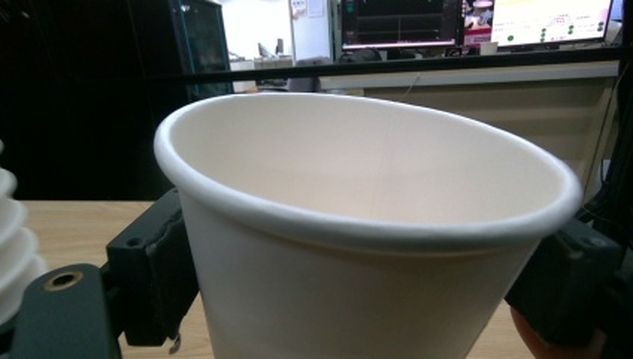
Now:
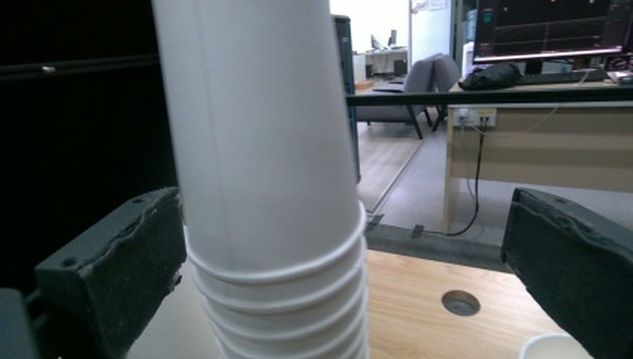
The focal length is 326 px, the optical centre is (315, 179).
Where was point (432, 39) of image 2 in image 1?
[313, 45]
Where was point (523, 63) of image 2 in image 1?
[384, 52]
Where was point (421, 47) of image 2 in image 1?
[304, 51]
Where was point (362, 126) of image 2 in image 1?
hidden
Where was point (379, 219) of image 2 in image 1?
hidden
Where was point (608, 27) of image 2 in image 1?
[443, 23]
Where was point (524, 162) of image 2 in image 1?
hidden
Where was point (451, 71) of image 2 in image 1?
hidden
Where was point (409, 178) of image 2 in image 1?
hidden
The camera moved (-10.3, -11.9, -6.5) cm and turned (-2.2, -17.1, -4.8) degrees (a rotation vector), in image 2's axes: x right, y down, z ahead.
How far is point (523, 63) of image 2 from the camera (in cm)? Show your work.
Match in image 1: (384, 52)
Lens distortion: small
Without the rotation = (384, 52) rotated by (2.2, 17.1, 4.8) degrees = (512, 32)
Disparity in y = 32 − 63 = -31 px
Pixels from centre = 32 − 179 = -147 px
Depth = (focal length × move down − pixels from centre × move ahead) / disparity = (326 × (-11.9) − (-147) × (-6.5)) / (-31) = (-3879.4 − 955.5) / (-31) = -4834.9 / (-31) = 156.0 cm
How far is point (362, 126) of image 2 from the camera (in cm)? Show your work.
Match in image 1: hidden, so can't triangulate
Depth by eye ≈ 406.7 cm
